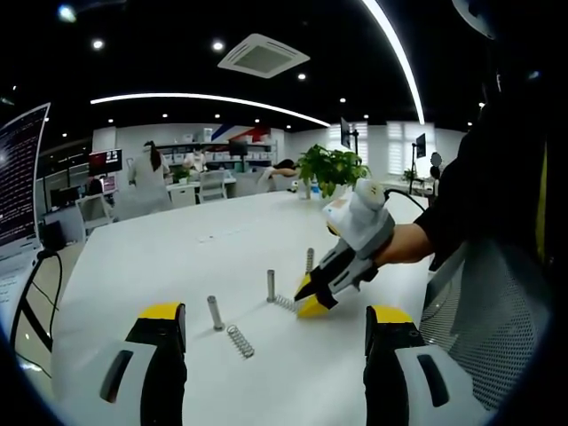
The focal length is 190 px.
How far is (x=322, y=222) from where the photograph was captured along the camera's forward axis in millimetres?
715

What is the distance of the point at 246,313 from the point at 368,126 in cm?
598.5

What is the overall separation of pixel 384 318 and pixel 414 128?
5.736 m

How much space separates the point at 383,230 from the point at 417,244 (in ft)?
0.190

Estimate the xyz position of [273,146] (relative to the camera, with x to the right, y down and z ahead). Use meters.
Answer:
(-0.180, -2.532, 6.182)

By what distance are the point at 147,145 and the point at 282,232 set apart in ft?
7.953

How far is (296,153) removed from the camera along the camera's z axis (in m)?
6.475

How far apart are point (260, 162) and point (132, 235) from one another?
5.815 m

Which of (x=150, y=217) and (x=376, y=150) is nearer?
(x=150, y=217)

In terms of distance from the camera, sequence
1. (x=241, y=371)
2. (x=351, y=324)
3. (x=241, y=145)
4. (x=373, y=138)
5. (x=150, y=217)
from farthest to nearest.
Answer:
(x=373, y=138) > (x=241, y=145) > (x=150, y=217) > (x=351, y=324) > (x=241, y=371)

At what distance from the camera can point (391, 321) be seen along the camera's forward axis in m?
0.078

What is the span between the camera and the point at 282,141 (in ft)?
20.962

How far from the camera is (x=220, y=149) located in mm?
5175

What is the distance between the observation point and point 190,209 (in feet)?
3.244

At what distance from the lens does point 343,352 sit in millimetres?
181

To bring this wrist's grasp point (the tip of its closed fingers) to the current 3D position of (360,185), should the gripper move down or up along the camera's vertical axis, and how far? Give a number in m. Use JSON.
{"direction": "up", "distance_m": 0.096}

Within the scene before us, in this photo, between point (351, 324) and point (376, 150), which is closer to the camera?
point (351, 324)

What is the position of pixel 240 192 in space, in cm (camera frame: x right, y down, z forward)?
(-60.6, -44.3, 293.5)

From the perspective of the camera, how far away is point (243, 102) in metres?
3.747

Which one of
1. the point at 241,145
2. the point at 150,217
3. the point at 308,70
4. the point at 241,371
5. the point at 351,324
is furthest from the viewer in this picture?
the point at 241,145

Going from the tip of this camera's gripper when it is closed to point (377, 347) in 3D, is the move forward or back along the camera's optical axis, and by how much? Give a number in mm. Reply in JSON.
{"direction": "back", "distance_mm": 55}

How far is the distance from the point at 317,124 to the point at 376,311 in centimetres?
652.5

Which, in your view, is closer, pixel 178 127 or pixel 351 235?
pixel 351 235

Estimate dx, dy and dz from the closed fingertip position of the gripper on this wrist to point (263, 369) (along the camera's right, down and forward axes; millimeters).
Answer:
(-22, 113, 49)

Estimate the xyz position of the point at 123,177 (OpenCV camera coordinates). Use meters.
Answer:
(-4.232, -1.170, 3.737)

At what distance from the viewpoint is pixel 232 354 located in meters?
0.184

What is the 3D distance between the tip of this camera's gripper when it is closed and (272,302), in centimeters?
19.0
